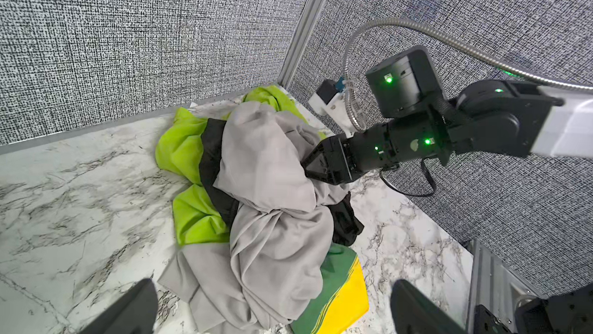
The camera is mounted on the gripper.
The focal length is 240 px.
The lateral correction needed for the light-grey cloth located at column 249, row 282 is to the left.
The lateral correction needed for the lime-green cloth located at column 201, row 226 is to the left.
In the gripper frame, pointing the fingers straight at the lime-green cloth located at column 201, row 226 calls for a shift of 0.108 meters to the left and 0.185 meters down.
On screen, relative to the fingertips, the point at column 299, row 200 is higher.
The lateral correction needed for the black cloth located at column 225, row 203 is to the left.
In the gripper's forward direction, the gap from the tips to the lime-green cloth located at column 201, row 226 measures 0.236 meters.
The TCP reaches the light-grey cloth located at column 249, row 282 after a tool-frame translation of 0.028 meters to the left, 0.214 meters down and 0.165 meters forward.
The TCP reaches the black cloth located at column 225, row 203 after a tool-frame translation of 0.069 meters to the left, 0.152 meters down and 0.248 meters forward.
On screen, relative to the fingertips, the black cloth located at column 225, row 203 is higher.
